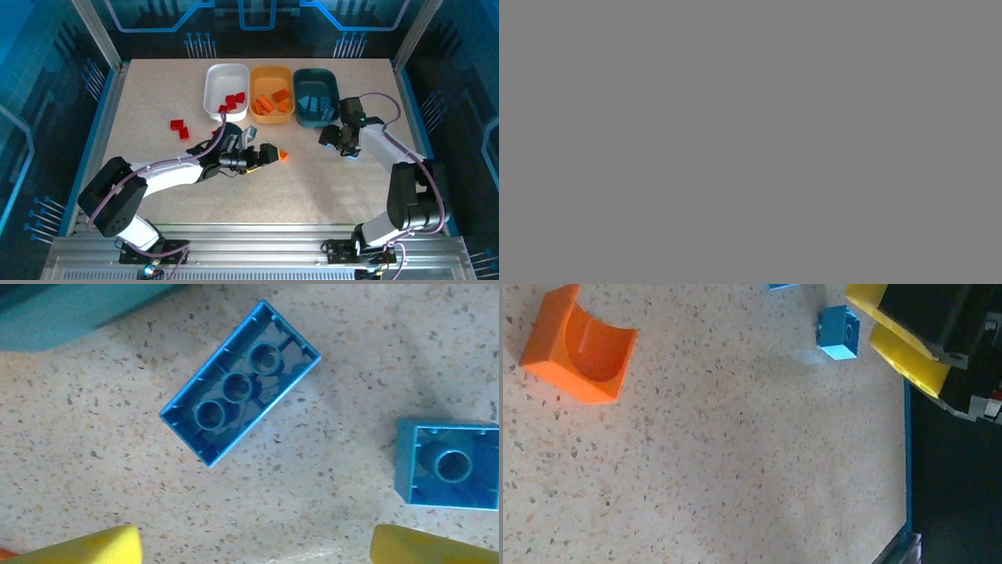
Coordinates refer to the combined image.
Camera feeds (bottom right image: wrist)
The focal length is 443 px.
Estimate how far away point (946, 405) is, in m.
0.28
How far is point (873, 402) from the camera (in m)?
0.46
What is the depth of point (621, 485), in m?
0.20
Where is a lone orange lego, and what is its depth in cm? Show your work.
Pixel: (579, 344)
Edge pixels: (535, 318), (626, 368)
Apparent size = sqrt((626 - 535)^2 + (368 - 318)^2) = 104 px
Real size ≈ 3.7 cm
Depth = focal length * real size / apparent size = 443 * 3.7 / 104 = 15.8 cm
